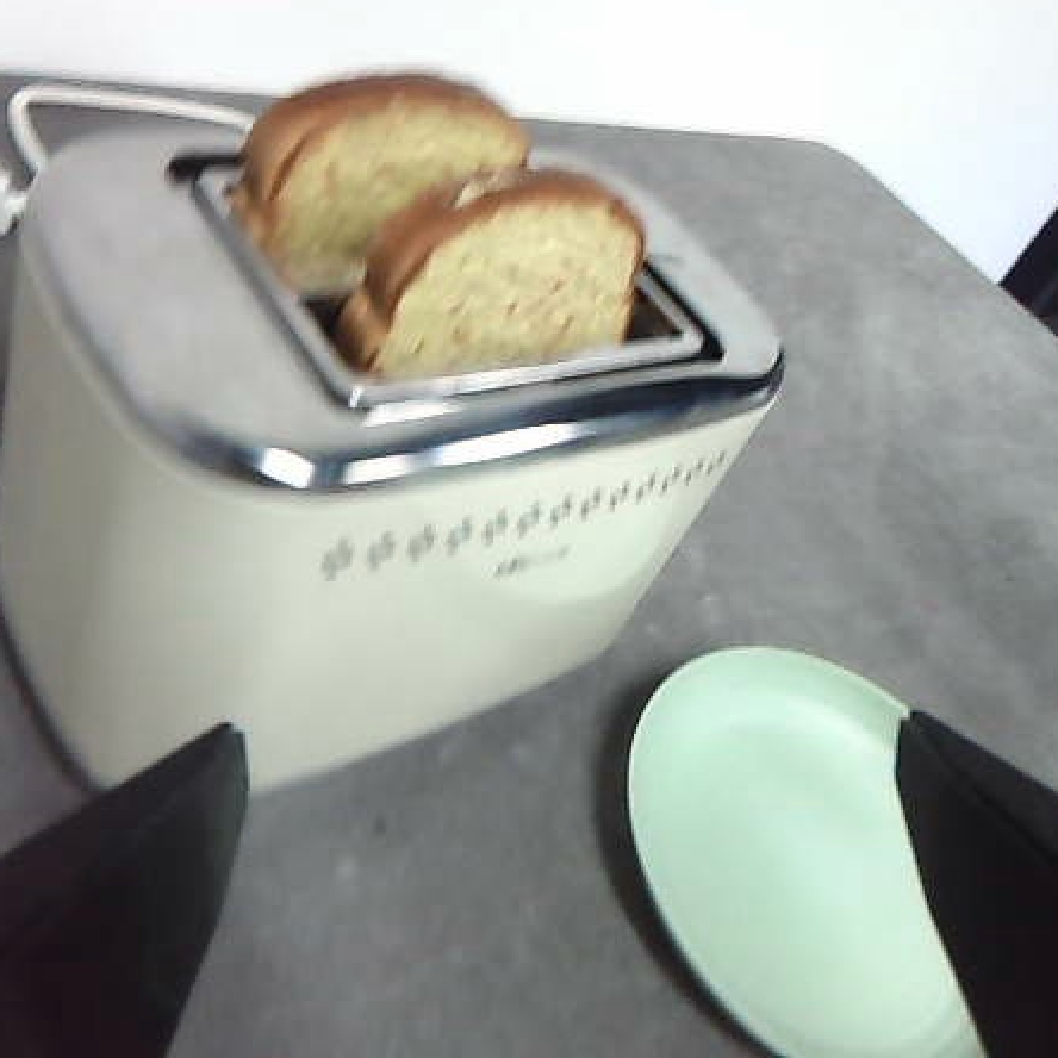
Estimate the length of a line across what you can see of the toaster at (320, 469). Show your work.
Actual span ≈ 25.0 cm
Opposite edges: (0, 440), (702, 504)
Apparent span = sqrt((702 - 0)^2 + (504 - 440)^2) = 705 px
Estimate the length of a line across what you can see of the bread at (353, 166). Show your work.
Actual span ≈ 8.5 cm
Opposite edges: (253, 239), (463, 87)
Apparent span = sqrt((463 - 253)^2 + (239 - 87)^2) = 259 px
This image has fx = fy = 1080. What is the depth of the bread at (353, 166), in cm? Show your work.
Distance from the camera = focal length * actual span / apparent span = 1080 * 8.5 / 259 = 35.4 cm
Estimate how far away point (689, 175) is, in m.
1.00
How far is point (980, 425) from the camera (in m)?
0.86
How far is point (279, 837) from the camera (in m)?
0.40
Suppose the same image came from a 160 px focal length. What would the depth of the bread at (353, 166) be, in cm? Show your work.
Distance from the camera = focal length * actual span / apparent span = 160 * 8.5 / 259 = 5.3 cm
